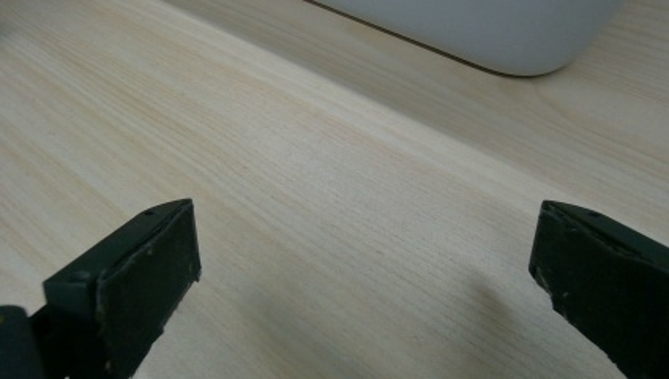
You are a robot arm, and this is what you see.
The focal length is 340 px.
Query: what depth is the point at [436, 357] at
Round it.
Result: about 10 cm
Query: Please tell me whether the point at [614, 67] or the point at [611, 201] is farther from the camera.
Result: the point at [614, 67]
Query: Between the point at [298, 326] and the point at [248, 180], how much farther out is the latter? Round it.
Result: about 3 cm
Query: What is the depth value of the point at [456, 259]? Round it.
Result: about 11 cm
